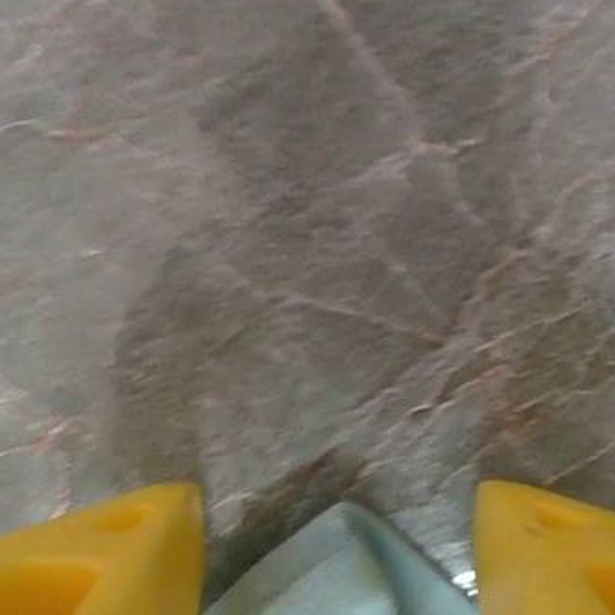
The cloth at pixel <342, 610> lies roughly 11 millimetres from the fingertips.
